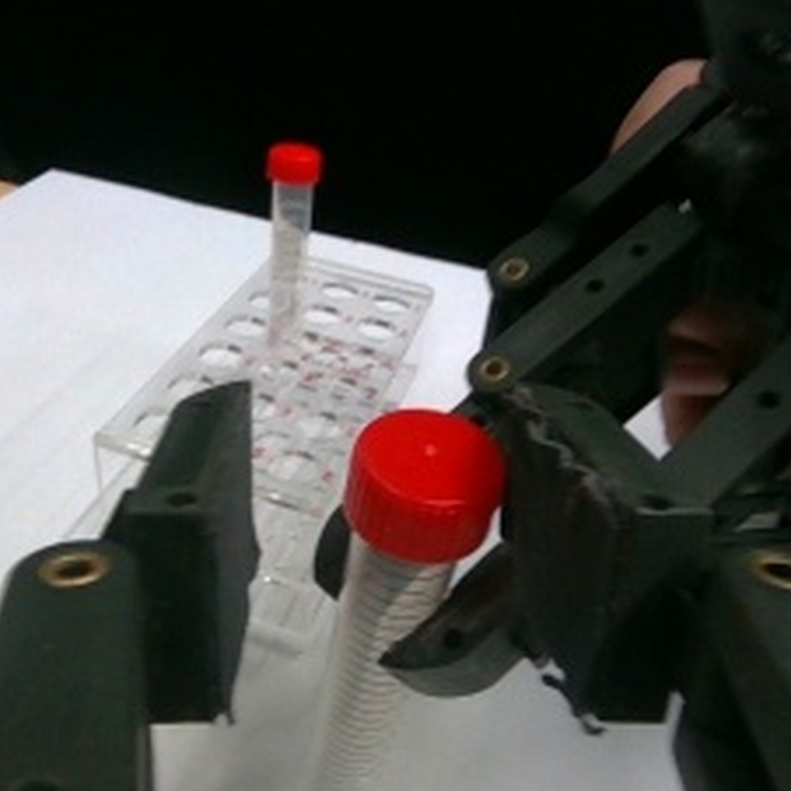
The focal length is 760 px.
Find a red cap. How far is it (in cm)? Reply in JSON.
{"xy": [428, 474], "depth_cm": 10.3}
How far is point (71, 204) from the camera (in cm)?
55.1
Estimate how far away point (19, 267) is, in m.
0.47
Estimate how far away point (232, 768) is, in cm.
23.5
